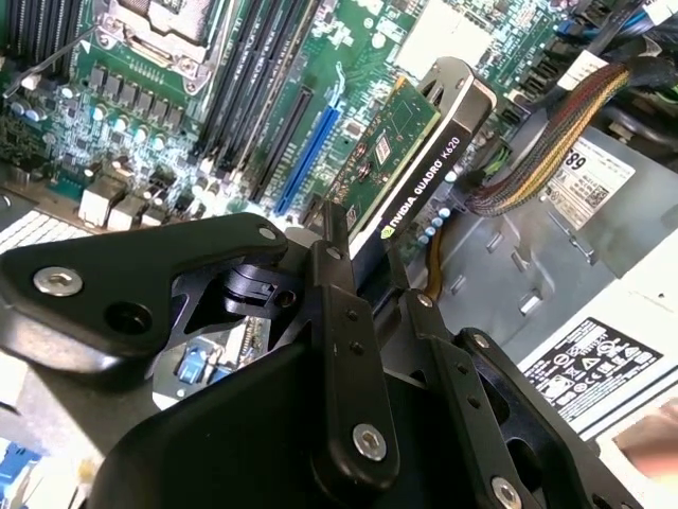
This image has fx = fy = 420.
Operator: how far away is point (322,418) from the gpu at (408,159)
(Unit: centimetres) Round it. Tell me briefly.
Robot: Just about 8cm.
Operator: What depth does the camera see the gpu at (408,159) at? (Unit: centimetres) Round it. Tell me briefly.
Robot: 12cm or so.
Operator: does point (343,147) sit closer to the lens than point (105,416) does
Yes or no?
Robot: no
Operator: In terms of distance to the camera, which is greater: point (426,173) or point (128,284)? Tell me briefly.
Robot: Looks like point (426,173).
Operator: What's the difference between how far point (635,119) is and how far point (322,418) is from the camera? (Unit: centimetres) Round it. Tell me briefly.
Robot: Point (635,119) is farther by 16cm.
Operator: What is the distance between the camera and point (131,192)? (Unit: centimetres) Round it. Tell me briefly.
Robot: 31cm, roughly.
